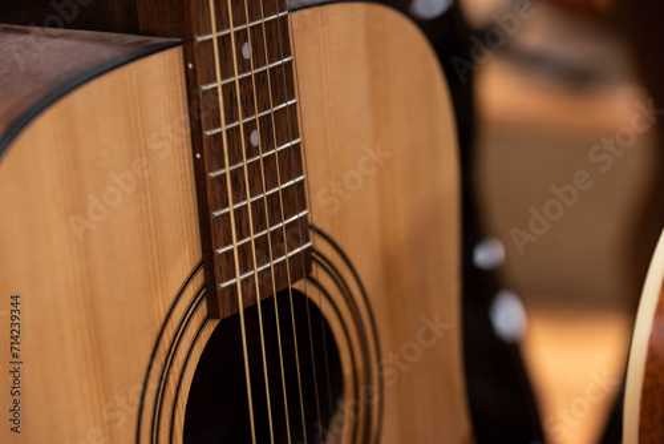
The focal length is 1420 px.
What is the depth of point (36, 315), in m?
0.73
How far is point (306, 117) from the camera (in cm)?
86.6
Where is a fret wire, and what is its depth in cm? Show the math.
Position in the image: (251, 117)
Edge pixels: (206, 134), (296, 100)
Size in the image = √((296 - 206)² + (134 - 100)²) = 96 px
Physical size ≈ 5.3 cm
Distance = focal length · physical size / size in the image = 1420 · 5.3 / 96 = 78.4 cm
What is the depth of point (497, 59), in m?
1.00
